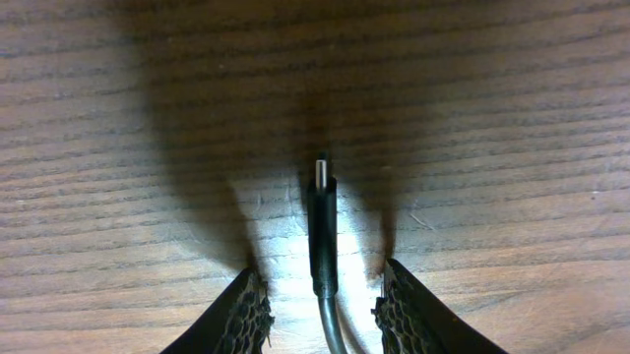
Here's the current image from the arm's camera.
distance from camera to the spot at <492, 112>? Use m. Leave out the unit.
0.073
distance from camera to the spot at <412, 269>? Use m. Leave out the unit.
0.099
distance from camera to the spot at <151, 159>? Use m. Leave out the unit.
0.074
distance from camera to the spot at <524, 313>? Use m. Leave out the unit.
0.113
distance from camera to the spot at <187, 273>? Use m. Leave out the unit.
0.094
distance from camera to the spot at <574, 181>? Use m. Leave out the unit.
0.084
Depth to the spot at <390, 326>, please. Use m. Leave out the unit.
0.098
